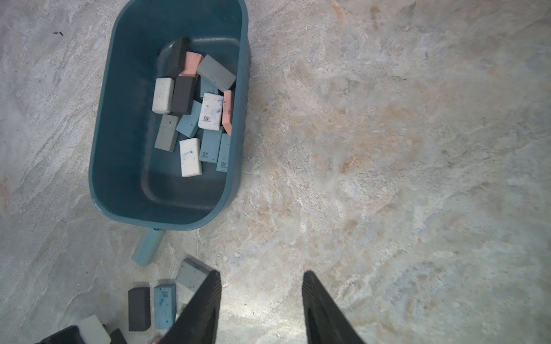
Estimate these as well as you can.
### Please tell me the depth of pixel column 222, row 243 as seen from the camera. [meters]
It's about 0.239 meters away.

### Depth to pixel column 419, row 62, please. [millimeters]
Its depth is about 220 millimeters.

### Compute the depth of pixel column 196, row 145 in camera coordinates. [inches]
9.6 inches or so.

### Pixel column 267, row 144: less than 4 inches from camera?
No

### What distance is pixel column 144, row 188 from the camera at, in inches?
10.2 inches or so.

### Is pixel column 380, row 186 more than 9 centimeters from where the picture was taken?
Yes

